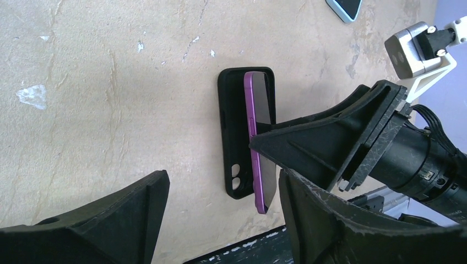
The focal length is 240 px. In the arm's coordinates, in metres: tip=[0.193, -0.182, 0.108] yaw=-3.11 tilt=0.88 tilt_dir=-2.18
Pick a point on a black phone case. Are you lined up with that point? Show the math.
Black phone case: pixel (234, 137)
Where the gripper would land if lowered straight down: (167, 145)
Offset right in the image ≈ 0.075 m
Offset up in the image ≈ 0.001 m
Image right, in the arm's axes = (cos(yaw), sin(yaw)) = (cos(-3.11), sin(-3.11)) = (-1.000, -0.032)
Image up, in the arm's axes = (-sin(yaw), cos(yaw)) = (0.032, -1.000)
Move = offset right · image right + offset up · image up = 0.075 · (-1.000, -0.032) + 0.001 · (0.032, -1.000) = (-0.075, -0.003) m
Goal = tip + move = (0.193, -0.182) + (-0.075, -0.003) = (0.118, -0.185) m
Length of the move = √((-0.075)² + (-0.003)²) = 0.075 m
Lined up (within 0.02 m)? 0.075 ≥ 0.02, so no
